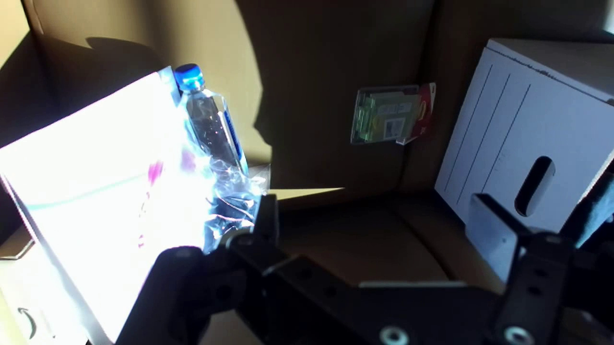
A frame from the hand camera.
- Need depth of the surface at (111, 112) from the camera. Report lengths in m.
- About 0.330 metres
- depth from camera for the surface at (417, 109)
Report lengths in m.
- About 0.594 metres
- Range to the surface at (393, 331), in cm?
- About 7.0 centimetres
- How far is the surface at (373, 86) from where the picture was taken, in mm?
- About 568 millimetres
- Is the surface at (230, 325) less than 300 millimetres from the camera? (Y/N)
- N
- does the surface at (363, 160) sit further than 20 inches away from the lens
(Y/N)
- Y
